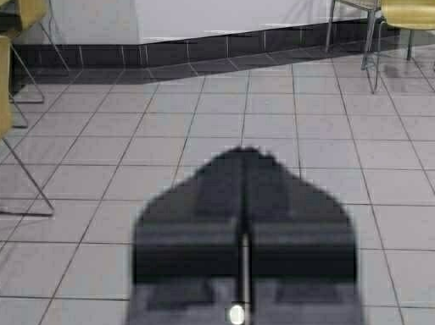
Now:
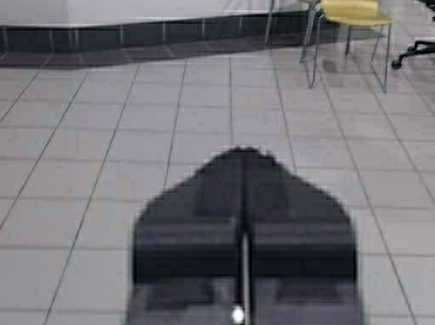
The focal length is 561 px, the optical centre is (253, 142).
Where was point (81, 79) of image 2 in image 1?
[152, 92]
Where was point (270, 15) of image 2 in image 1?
[330, 25]
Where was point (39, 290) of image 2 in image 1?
[125, 284]
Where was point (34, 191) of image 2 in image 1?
[115, 195]
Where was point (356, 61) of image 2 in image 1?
[418, 66]
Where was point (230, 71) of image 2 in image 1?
[292, 80]
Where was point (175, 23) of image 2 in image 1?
[237, 36]
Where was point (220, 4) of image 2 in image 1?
[281, 16]
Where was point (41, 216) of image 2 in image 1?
[123, 217]
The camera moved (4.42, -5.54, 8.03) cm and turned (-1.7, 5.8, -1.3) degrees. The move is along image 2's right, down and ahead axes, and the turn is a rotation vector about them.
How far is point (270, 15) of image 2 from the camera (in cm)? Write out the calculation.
Match in image 1: (330, 25)
Lens distortion: small
With the camera's turn undone = (330, 25) rotated by (1.7, -5.8, 1.3) degrees = (276, 10)
Shift in x = 276 - 270 = 6 px, too small to triangulate
Estimated depth ≈ 352.5 cm
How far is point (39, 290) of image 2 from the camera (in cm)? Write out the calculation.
Match in image 1: (125, 284)
Lens distortion: small
With the camera's turn undone = (125, 284) rotated by (1.7, -5.8, 1.3) degrees = (62, 267)
Shift in x = 62 - 39 = 23 px
Pixels from centre = 62 - 253 = -191 px
Depth = (focal length * move right - pixels from centre * move ahead) / shift = (561 * 4.42 - (-191) * 8.03) / 23 = (2479.62 - (-1533.73)) / 23 = 4013.35 / 23 = 174.5 cm
